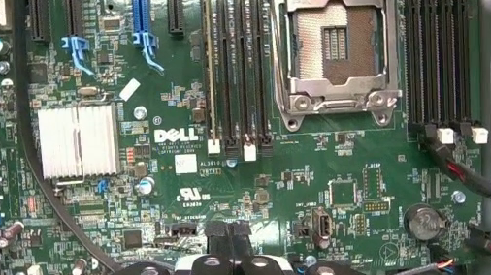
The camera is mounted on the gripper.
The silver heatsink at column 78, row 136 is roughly 4.6 centimetres across.
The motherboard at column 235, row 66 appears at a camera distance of 23.2 centimetres.
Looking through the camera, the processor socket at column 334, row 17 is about 23.0 centimetres away.
